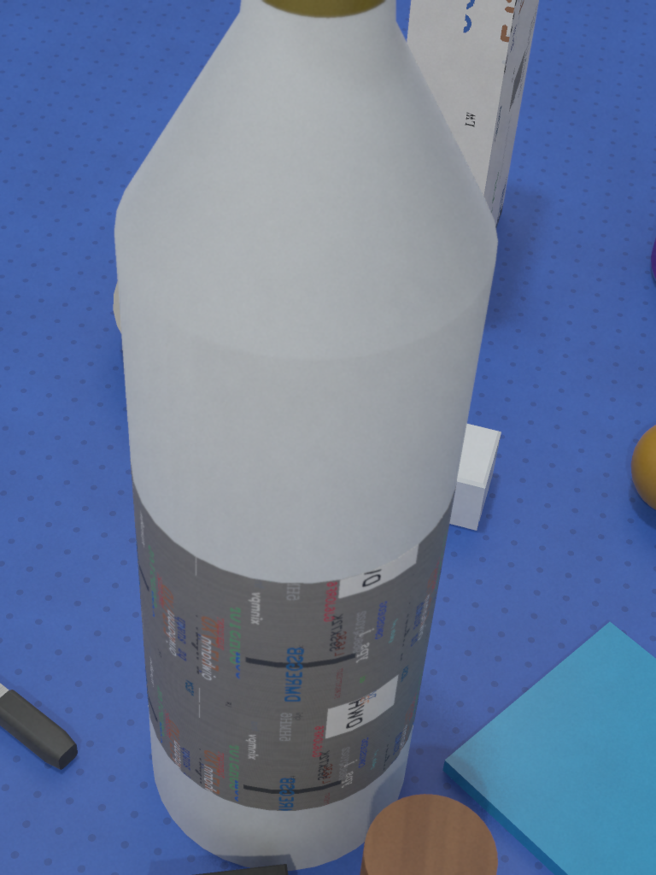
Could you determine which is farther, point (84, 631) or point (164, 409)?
point (84, 631)

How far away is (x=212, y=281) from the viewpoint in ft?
0.993

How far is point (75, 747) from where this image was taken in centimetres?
49.3

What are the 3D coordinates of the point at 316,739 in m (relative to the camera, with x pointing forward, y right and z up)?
(0.416, -0.003, -0.087)

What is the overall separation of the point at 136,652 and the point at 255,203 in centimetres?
27.1

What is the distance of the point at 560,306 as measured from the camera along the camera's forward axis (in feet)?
2.200

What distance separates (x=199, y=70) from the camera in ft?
2.582

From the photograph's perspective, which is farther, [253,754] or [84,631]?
[84,631]

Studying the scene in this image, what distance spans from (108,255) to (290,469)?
37.4 cm

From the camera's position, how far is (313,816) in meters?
0.450

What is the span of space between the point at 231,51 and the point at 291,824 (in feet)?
0.832

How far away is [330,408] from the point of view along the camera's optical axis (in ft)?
1.034

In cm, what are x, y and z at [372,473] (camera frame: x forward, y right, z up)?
(33.6, 1.0, -0.8)

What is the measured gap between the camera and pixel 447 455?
1.164ft

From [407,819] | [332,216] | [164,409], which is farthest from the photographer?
[407,819]

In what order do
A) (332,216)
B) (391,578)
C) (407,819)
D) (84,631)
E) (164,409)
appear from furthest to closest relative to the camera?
(84,631) → (407,819) → (391,578) → (164,409) → (332,216)

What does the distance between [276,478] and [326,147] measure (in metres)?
0.081

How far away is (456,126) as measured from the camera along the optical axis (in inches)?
22.69

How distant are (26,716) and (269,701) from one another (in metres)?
0.132

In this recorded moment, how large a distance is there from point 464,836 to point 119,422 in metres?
0.265

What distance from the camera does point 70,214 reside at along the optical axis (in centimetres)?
69.7

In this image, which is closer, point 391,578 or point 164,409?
point 164,409

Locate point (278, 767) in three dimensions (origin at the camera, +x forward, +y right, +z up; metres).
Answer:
(0.425, -0.014, -0.097)
